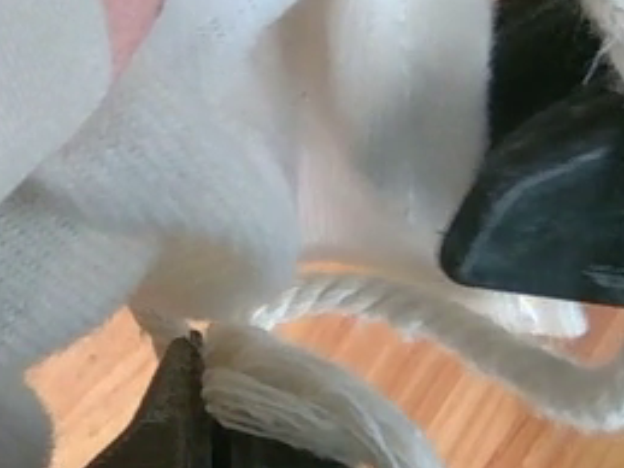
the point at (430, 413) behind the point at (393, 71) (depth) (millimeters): 202
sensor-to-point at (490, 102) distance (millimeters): 109
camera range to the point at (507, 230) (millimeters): 99
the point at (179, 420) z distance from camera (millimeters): 107
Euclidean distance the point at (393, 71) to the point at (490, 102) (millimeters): 13
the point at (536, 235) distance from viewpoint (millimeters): 100
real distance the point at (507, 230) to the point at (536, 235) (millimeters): 3
